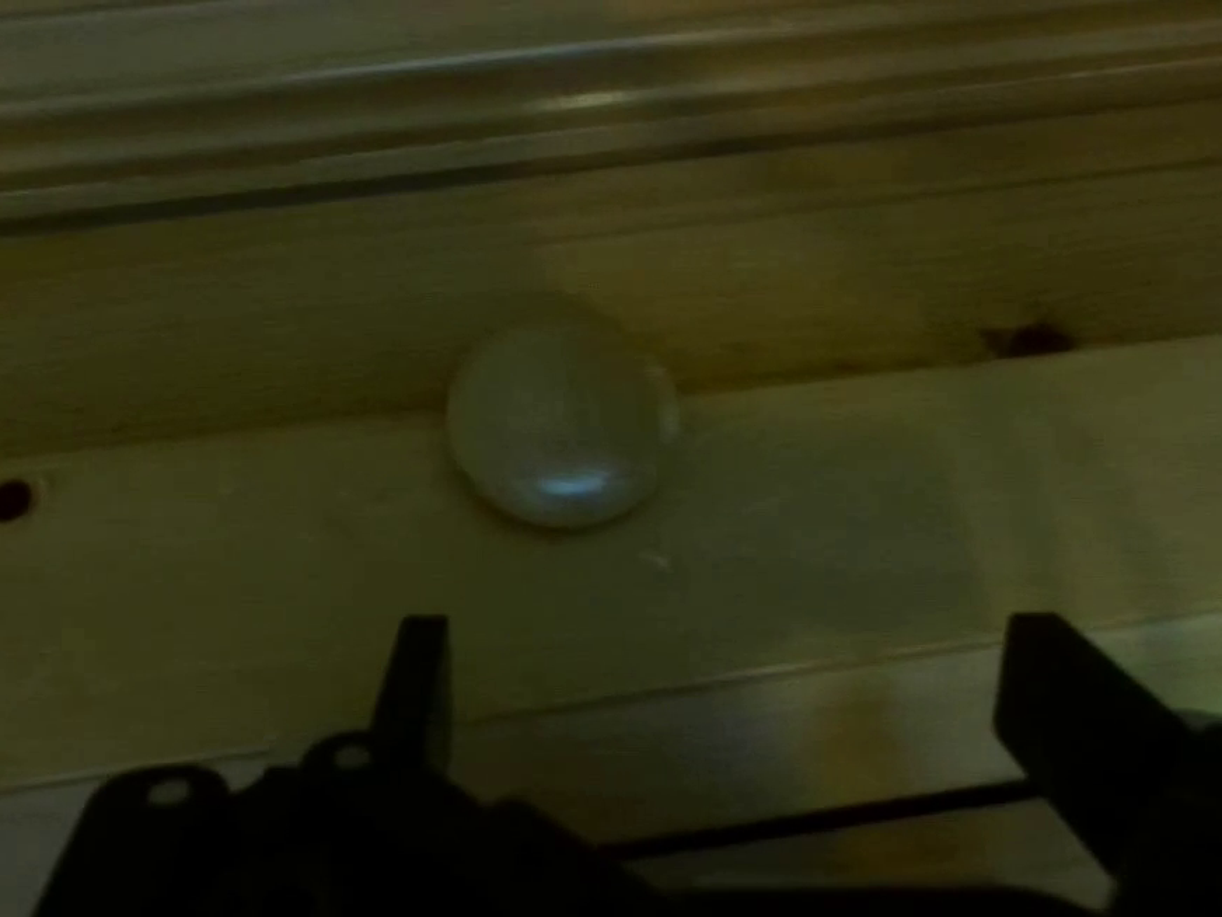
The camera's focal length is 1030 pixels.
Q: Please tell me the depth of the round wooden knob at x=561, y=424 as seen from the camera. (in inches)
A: 7.5
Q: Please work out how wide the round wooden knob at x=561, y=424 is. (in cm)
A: 4.5
